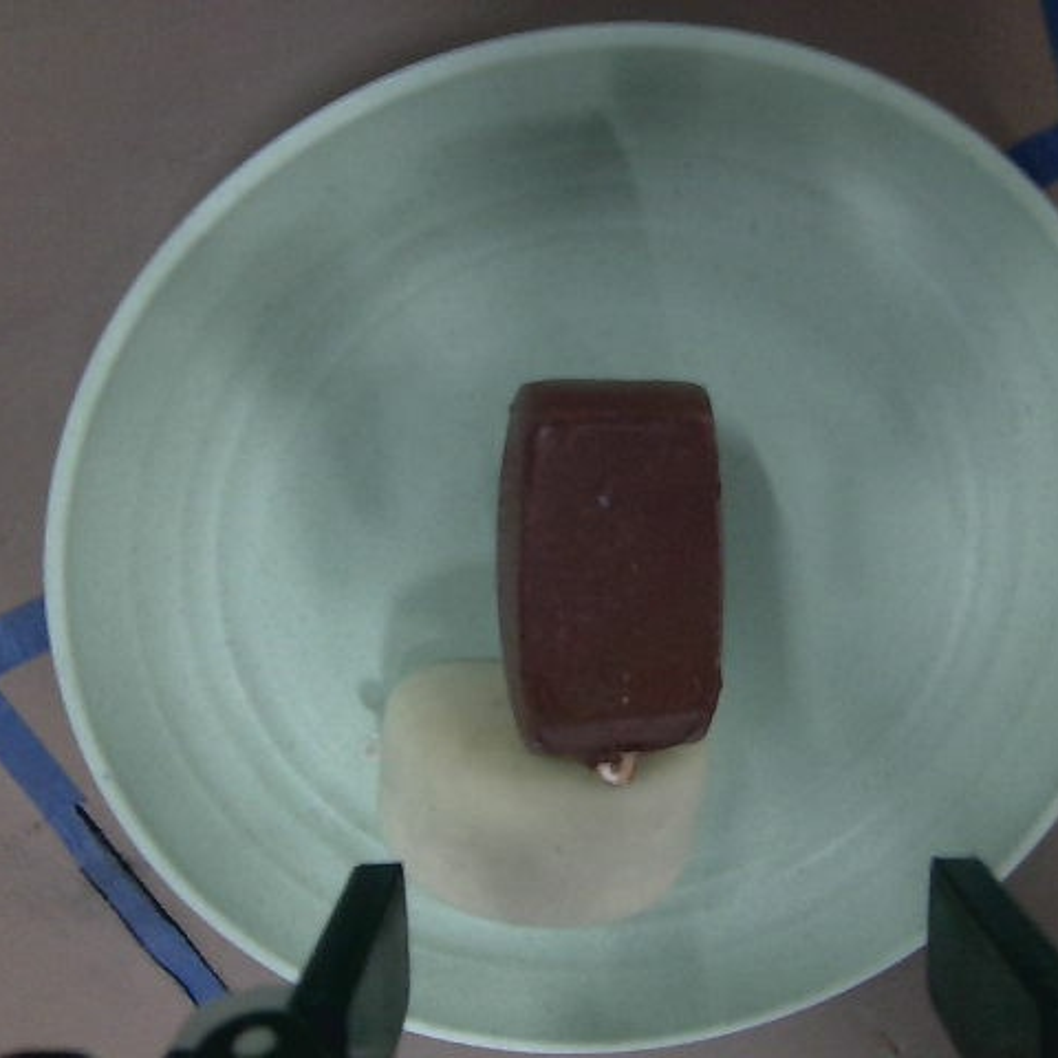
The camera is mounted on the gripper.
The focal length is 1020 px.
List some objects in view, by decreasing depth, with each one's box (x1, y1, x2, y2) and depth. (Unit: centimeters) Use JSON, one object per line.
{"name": "beige flat oval piece", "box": [379, 661, 708, 926], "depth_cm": 17.8}
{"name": "brown rectangular block", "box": [498, 381, 723, 765], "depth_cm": 15.4}

